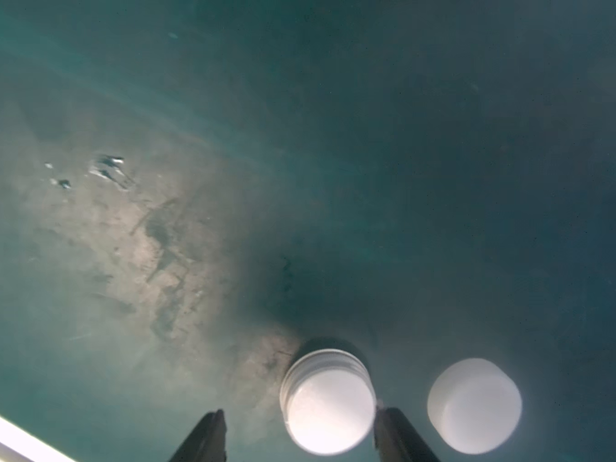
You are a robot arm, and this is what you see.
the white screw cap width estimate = 0.04 metres
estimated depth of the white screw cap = 0.12 metres
